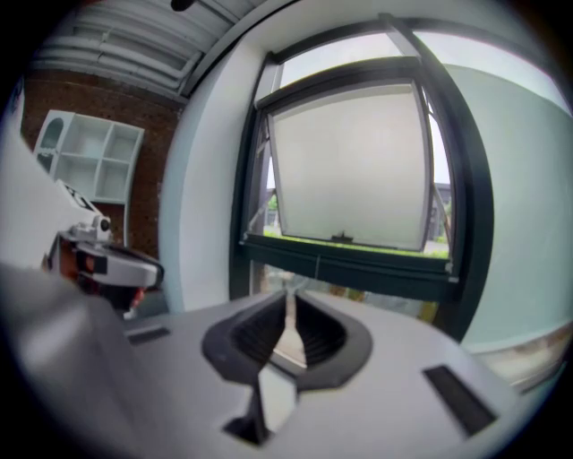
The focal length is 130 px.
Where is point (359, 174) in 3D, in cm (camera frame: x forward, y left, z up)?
(57.6, -33.4, 24.7)

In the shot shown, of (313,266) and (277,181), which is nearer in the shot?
(313,266)

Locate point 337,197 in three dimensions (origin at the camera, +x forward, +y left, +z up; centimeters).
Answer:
(67.2, -25.0, 14.9)

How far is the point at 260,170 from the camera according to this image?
2.476 ft

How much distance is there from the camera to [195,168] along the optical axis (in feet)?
1.570

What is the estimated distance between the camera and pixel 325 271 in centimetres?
42.7

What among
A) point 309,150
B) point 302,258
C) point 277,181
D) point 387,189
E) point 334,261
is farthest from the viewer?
point 277,181

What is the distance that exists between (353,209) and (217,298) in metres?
0.841

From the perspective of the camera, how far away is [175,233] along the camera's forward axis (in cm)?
47.9

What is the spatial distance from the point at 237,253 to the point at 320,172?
1.999 feet

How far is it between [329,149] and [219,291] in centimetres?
92.9

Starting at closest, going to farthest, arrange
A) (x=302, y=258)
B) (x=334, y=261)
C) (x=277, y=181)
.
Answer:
(x=334, y=261) < (x=302, y=258) < (x=277, y=181)

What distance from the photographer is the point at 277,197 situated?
834 millimetres

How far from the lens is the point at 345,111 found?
507mm

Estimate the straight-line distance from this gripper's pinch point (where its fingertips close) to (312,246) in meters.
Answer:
0.354

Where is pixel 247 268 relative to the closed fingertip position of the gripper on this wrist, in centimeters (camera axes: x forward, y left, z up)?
(61.9, 22.8, -18.6)

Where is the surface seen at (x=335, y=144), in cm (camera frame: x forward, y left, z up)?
(59.1, -22.9, 40.4)

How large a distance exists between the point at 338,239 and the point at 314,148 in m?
0.507

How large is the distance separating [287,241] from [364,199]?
1.397 ft

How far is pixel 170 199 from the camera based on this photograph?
53.6 centimetres

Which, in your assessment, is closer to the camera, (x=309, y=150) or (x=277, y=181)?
(x=309, y=150)

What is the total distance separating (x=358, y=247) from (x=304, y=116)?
2.495 ft

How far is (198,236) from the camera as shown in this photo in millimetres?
523

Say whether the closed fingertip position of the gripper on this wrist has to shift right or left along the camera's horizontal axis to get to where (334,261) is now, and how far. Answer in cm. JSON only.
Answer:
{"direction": "right", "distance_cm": 15.0}

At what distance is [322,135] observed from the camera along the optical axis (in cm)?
60.9

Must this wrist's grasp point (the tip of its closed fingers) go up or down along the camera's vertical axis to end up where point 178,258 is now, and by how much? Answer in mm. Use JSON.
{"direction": "down", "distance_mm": 81}

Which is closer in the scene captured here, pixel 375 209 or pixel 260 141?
pixel 375 209
